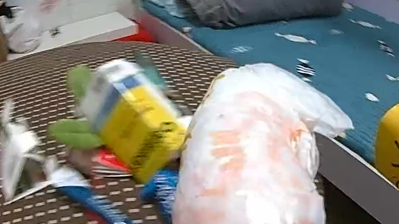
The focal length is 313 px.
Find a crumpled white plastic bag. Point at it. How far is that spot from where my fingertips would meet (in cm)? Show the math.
Where the fingertips would meet: pixel (236, 204), depth ~ 13.1 cm
Crumpled white plastic bag: pixel (248, 189), depth ~ 7.7 cm
Forward = object depth - fingertip depth = 7.7 - 13.1 = -5.4 cm
Right of the fingertips ~ 0.3 cm
Down from the fingertips ~ -1.8 cm
Distance = sqrt(forward**2 + right**2 + down**2) = sqrt((-5.4)**2 + 0.3**2 + (-1.8)**2) = 5.7 cm
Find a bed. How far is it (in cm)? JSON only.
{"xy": [359, 58], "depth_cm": 116.3}
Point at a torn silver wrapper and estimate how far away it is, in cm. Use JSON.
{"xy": [17, 148], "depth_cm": 21.7}
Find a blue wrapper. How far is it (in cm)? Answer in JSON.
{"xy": [101, 208], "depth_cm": 21.4}
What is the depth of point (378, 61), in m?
1.163
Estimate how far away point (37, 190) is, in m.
0.236
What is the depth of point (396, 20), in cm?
161.6
